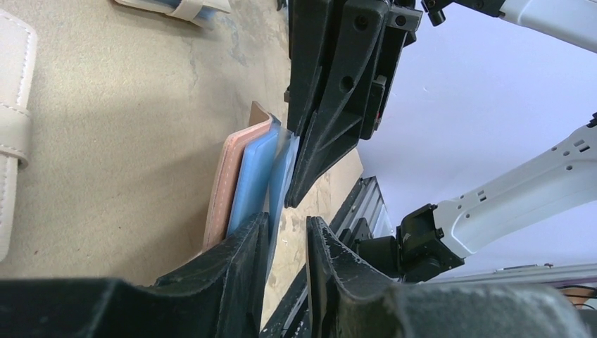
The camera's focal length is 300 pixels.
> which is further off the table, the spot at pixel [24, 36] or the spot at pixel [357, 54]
the spot at pixel [357, 54]
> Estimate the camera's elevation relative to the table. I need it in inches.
6.9 inches
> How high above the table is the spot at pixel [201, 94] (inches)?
0.0 inches
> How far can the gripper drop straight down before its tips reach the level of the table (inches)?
3.9 inches
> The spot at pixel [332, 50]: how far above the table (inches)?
5.2 inches
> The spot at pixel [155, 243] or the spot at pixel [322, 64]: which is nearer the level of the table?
the spot at pixel [155, 243]
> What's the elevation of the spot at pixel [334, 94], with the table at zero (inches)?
5.0 inches
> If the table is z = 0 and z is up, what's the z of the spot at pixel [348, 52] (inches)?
5.6 inches
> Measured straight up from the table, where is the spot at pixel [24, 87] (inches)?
1.1 inches
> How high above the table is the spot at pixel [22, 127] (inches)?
1.1 inches
